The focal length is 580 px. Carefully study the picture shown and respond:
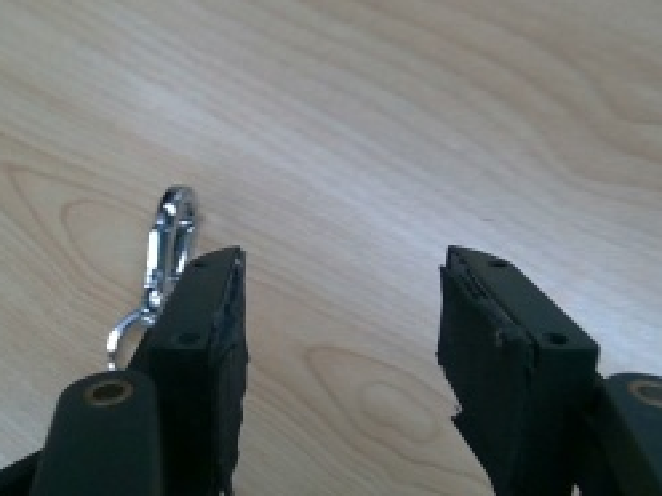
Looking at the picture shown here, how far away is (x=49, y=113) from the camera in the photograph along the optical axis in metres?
0.209

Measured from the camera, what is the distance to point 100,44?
8.54 inches

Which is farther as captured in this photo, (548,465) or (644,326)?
(644,326)

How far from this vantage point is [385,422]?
0.172 metres

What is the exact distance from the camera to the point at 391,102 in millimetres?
202

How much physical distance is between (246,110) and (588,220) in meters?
0.118

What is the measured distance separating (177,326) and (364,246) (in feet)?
0.380

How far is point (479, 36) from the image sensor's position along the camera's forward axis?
0.208 metres

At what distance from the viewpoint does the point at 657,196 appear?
0.614 ft

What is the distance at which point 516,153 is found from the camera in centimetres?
19.4

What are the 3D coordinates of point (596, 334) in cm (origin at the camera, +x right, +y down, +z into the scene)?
(7.8, 2.6, 17.6)

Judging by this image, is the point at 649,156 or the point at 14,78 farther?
the point at 14,78

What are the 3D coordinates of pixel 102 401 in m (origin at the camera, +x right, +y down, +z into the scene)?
(-0.027, 0.018, 0.066)

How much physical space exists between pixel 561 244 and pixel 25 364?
0.175 meters

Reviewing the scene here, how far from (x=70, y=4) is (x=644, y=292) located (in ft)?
0.751

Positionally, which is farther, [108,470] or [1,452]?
[1,452]

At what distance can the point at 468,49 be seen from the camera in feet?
0.677

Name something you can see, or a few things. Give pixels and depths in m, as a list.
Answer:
- clasp (161,262): 0.188 m
